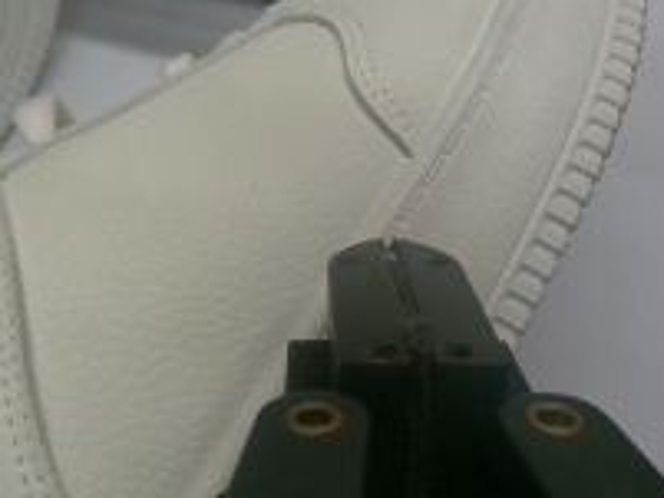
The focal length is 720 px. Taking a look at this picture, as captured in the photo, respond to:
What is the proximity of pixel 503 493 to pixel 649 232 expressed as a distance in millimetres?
191

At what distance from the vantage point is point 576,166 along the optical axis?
13.9 cm

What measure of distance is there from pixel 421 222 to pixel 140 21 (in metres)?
0.209

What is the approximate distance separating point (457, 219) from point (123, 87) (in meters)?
0.184

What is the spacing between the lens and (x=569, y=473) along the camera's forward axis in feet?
0.207

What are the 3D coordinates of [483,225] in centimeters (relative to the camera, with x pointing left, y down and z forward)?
(-2.8, -0.4, 13.3)

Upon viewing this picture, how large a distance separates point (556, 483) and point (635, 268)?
18.5 cm

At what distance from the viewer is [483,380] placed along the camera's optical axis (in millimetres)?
79

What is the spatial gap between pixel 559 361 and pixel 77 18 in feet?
0.765

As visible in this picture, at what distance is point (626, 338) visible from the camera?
21.6 centimetres

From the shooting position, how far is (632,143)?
258 millimetres

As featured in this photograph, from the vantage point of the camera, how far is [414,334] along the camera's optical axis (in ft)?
0.280

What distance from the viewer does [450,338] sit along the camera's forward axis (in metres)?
0.084

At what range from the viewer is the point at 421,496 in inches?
3.12

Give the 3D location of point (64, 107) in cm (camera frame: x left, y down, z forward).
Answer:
(9.9, -5.3, 26.6)

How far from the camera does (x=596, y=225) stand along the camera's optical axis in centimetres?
23.8

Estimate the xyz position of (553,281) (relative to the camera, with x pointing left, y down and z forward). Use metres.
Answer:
(-0.070, 0.010, 0.227)
